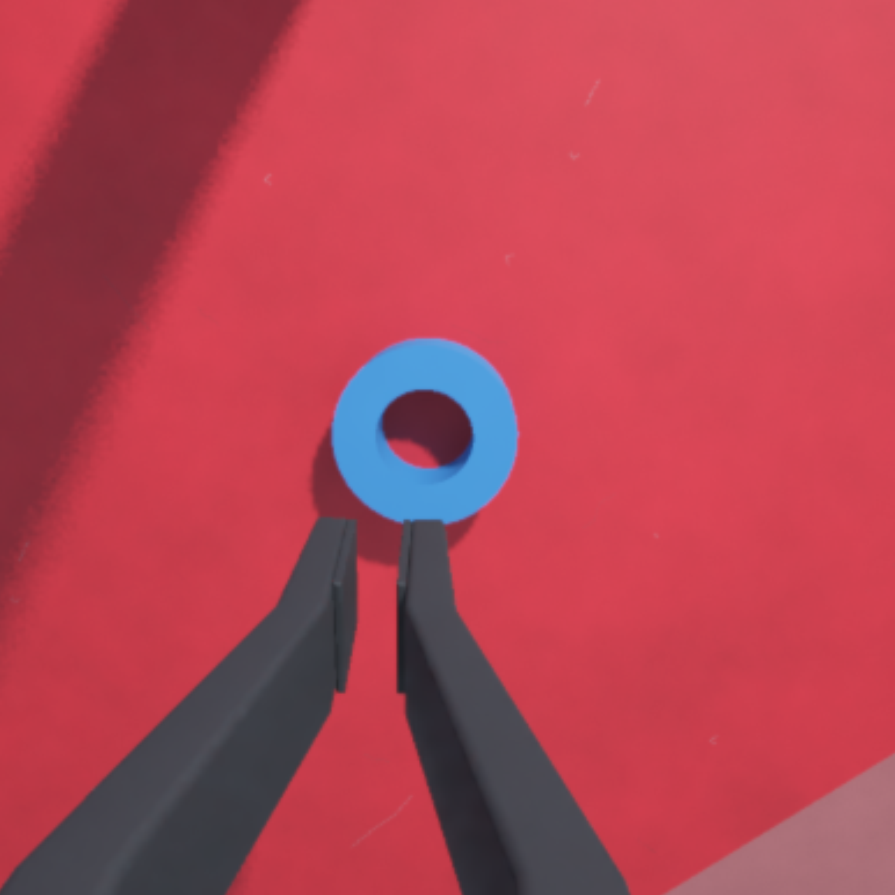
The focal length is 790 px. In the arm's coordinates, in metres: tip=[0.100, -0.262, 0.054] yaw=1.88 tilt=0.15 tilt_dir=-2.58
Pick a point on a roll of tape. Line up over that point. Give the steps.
Roll of tape: pixel (402, 478)
Where the gripper would land: (422, 424)
Gap right in the image ≈ -0.006 m
Gap up in the image ≈ -0.014 m
Image right, in the arm's axes = (cos(yaw), sin(yaw)) = (cos(1.88), sin(1.88)) = (-0.304, 0.953)
Image up, in the arm's axes = (-sin(yaw), cos(yaw)) = (-0.953, -0.304)
Move = gap right × image right + gap up × image up = -0.006 × (-0.304, 0.953) + (-0.014) × (-0.953, -0.304) = (0.015, -0.001) m
New position = tip + move = (0.100, -0.262) + (0.015, -0.001) = (0.115, -0.263) m
Length of the move = √(0.015² + (-0.001)²) = 0.015 m
Lined up to begin with (within 0.02 m)? 0.015 < 0.02, so yes
